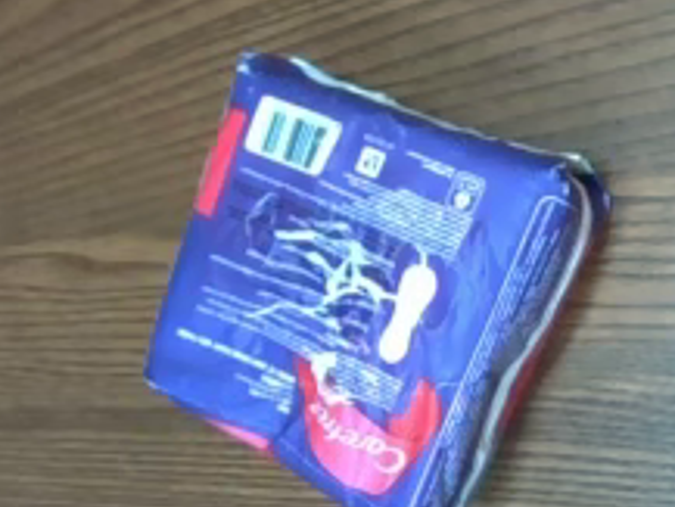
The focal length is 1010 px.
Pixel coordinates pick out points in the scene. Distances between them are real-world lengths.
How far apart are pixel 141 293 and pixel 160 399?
45 mm

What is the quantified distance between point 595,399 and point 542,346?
0.027 meters

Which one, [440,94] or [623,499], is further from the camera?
[440,94]

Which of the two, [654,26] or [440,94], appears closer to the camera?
[654,26]

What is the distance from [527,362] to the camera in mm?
323

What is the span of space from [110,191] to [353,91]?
0.151m

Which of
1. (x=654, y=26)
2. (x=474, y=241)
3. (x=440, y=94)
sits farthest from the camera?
(x=440, y=94)

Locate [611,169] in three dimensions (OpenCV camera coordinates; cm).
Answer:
(9.4, -2.9, 33.7)

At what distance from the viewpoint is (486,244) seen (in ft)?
0.990

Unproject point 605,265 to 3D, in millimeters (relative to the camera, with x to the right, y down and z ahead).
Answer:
(91, 4, 334)

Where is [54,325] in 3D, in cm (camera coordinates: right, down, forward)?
(-11.9, 3.2, 46.3)

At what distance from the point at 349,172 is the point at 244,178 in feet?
0.131

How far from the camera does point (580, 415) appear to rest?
1.093ft

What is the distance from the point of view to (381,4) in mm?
392

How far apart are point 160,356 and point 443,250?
11.3 centimetres

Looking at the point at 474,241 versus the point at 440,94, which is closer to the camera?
the point at 474,241

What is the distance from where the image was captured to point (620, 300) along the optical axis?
33.0cm

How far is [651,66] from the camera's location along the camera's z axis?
33.3 centimetres

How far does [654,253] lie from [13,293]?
0.954 ft

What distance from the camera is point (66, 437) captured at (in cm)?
45.4

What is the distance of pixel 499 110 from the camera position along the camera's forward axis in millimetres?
361

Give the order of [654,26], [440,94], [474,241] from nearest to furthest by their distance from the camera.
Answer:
[474,241] < [654,26] < [440,94]

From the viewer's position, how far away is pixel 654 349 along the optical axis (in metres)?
0.322
